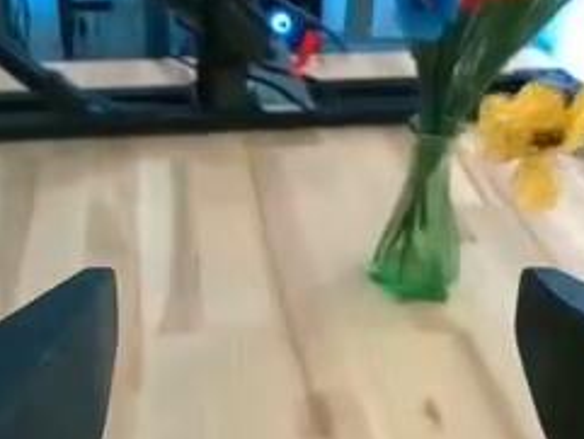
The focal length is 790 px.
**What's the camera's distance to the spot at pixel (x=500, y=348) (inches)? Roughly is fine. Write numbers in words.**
Twenty-one inches.

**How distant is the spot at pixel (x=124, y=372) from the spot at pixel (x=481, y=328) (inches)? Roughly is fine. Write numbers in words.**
Nine inches.

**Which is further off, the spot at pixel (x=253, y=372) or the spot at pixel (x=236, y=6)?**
The spot at pixel (x=236, y=6).

